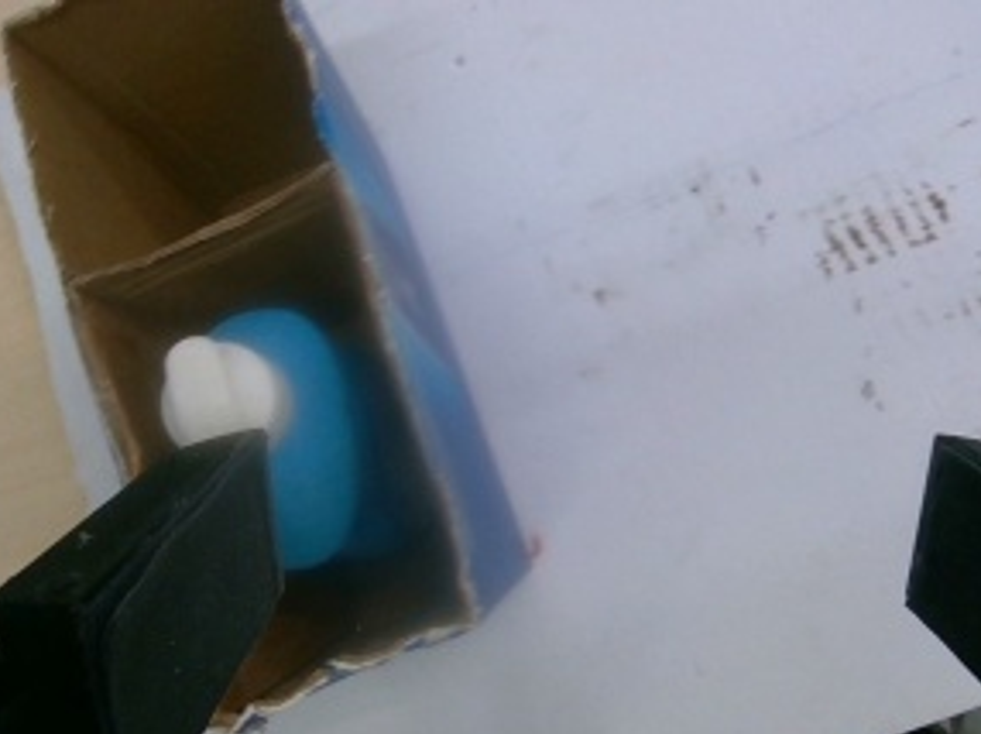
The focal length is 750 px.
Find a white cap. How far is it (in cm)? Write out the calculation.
Location: (217, 389)
Edge pixels: (162, 391), (279, 391)
Span in the image = 279 - 162 = 117 px
True span ~ 3.0 cm
Depth = focal length * true span / span in the image = 750 * 3.0 / 117 = 19.2 cm
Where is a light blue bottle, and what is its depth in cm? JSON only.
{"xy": [313, 440], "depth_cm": 22.3}
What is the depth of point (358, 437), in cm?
23.8
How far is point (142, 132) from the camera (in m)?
0.327
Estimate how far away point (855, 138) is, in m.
0.390
